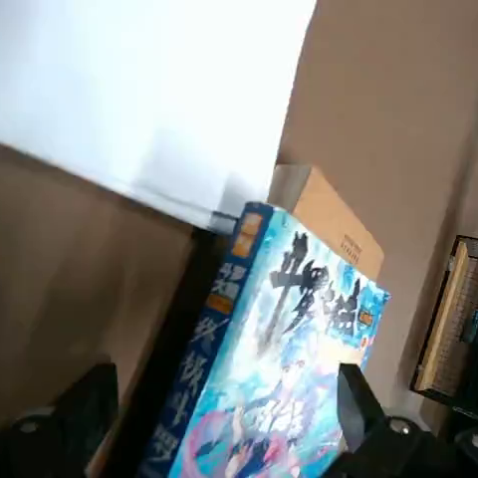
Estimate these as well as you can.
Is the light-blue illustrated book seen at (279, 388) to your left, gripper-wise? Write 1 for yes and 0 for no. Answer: 0
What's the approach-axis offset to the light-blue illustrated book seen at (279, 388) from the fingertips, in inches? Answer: 0.8 in.
